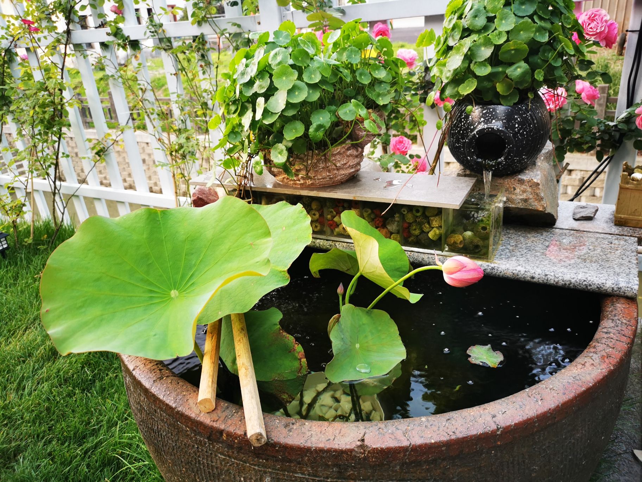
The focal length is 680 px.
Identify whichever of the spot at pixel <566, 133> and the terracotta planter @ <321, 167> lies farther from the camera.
spot at pixel <566, 133>
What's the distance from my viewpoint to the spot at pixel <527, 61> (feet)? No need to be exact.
4
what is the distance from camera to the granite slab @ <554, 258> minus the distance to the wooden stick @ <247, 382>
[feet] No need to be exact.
1
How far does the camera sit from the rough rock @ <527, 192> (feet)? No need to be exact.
4
